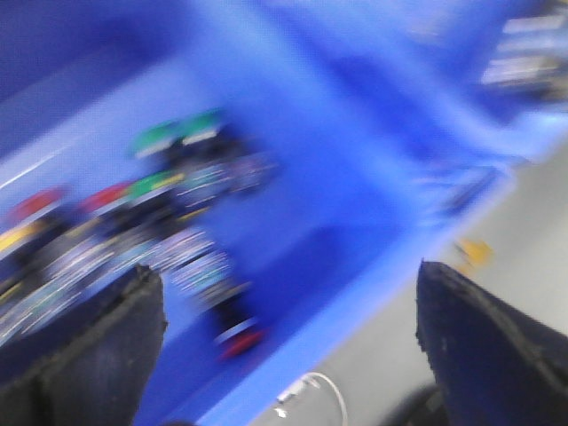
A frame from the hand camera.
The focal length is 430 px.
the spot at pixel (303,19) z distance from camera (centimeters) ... 28
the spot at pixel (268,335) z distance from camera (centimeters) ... 33
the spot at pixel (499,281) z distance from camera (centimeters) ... 117
